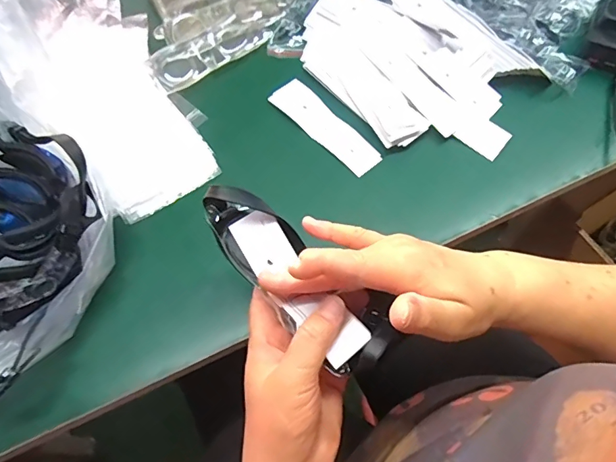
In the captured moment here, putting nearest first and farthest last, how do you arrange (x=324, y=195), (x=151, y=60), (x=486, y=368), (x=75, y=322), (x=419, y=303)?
(x=419, y=303) → (x=75, y=322) → (x=324, y=195) → (x=151, y=60) → (x=486, y=368)

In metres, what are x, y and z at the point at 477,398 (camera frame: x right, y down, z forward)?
(0.136, 0.134, 0.361)

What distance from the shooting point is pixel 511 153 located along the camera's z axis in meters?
0.456

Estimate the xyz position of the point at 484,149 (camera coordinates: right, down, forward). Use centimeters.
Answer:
(18.1, -8.4, 46.0)

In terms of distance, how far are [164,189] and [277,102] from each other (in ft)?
0.495

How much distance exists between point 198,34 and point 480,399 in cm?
48.1

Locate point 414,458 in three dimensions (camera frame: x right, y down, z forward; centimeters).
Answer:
(7.7, 16.5, 32.9)

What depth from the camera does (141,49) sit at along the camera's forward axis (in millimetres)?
536

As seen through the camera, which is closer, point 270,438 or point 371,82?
point 270,438

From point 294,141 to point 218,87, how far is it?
0.118 metres

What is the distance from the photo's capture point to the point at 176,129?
48.5 centimetres

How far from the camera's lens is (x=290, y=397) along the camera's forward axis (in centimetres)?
28.3

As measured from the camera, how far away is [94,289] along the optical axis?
408 millimetres

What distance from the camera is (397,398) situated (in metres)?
0.580

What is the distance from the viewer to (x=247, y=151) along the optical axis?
1.591ft

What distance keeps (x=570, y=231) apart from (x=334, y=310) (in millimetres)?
382

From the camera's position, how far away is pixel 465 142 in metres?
0.466

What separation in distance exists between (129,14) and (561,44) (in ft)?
1.714

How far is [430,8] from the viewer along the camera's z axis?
1.684 ft

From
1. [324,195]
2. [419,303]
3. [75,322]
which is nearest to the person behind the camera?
[419,303]

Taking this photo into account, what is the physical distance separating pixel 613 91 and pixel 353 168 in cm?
30.8

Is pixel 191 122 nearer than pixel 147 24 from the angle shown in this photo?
Yes

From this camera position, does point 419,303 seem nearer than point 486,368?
Yes
